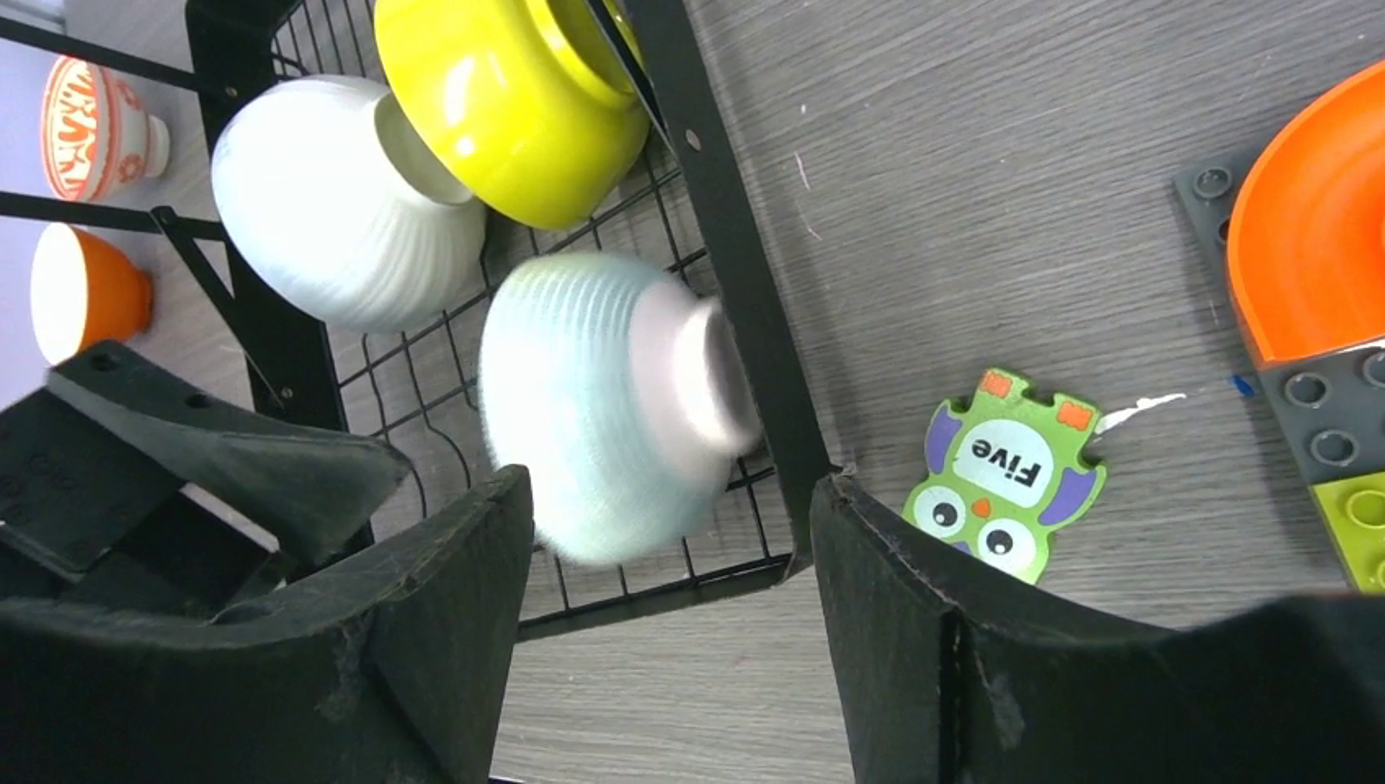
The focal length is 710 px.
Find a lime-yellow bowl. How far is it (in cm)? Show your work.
Location: (526, 115)
Edges: (427, 141), (602, 39)
Apparent span = sqrt((602 - 427)**2 + (141 - 39)**2) = 203 px
Actual span ~ 7.0 cm
Distance from the camera = focal length * actual span / apparent span = 710 * 7.0 / 203 = 24.5 cm
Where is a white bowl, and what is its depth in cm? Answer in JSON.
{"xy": [353, 221], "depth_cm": 27.9}
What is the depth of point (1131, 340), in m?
0.23
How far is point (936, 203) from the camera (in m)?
0.26
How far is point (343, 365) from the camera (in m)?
0.45
